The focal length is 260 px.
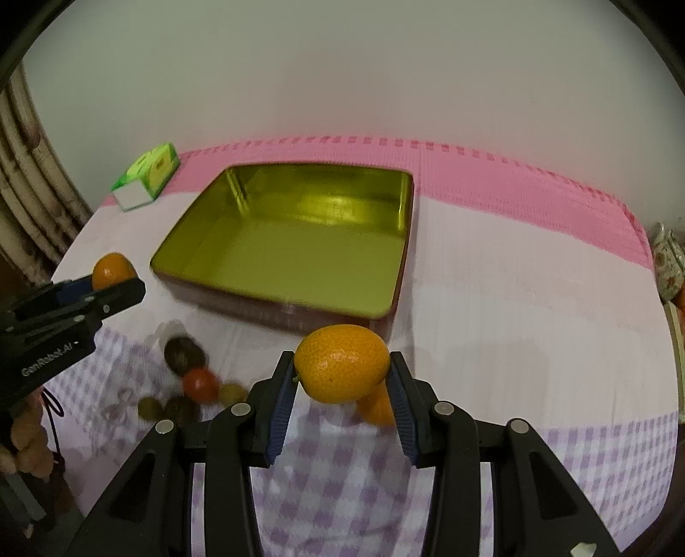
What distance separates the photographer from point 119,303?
0.13 m

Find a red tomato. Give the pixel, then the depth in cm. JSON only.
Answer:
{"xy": [201, 384], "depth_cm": 16.3}

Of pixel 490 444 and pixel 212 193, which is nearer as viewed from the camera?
pixel 490 444

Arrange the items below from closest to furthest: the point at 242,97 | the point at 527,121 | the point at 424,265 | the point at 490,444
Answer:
1. the point at 490,444
2. the point at 424,265
3. the point at 527,121
4. the point at 242,97

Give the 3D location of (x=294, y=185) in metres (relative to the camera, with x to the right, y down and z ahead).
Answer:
(-0.054, -0.122, 0.285)

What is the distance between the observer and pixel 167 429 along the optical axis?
0.06m

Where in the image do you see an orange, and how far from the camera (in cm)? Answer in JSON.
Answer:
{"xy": [377, 406], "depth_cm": 14.4}

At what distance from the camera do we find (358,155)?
0.36 m

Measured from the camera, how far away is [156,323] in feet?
0.73

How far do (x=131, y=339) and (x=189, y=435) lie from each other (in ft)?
0.74

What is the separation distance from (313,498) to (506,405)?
0.492ft

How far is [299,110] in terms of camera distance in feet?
1.22

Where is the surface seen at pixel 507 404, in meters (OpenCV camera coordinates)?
(0.122, 0.083, 0.153)

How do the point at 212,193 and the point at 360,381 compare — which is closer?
the point at 360,381

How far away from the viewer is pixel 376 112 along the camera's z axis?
35.1 cm

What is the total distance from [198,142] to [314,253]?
451mm

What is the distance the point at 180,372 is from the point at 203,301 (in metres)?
0.07

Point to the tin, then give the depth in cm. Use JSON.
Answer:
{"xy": [291, 256], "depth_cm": 25.4}

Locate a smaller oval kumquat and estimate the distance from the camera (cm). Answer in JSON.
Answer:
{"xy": [341, 362], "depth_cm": 9.7}

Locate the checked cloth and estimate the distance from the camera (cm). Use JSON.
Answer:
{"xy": [534, 342], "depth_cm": 17.6}

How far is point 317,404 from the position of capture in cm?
17.1

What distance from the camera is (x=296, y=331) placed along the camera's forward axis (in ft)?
0.65
